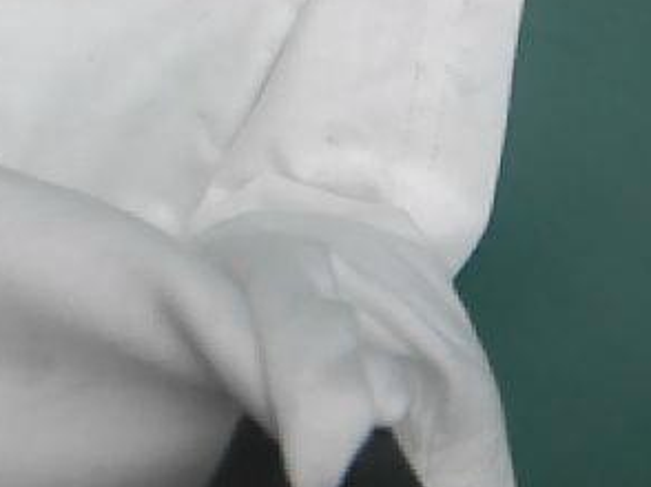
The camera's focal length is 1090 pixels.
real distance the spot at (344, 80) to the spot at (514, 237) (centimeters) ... 5.7
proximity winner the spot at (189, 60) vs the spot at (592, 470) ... spot at (189, 60)
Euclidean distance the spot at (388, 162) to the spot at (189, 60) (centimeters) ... 4.6
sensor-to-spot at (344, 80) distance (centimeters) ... 22.0
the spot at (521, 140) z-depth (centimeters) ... 24.5
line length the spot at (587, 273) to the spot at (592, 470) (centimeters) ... 4.6
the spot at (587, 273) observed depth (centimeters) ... 24.8
